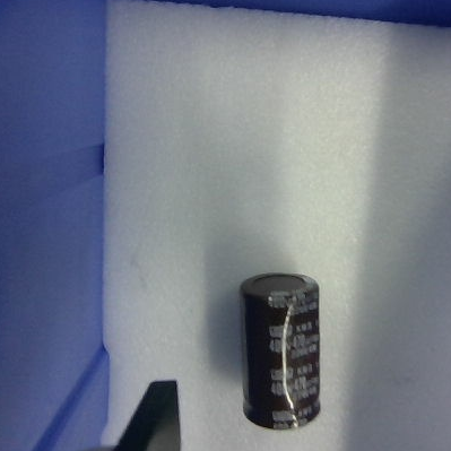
The gripper's remaining advance to be level with the capacitor is 4 centimetres.
Aligning the TCP with the capacitor requires a shift to the left.
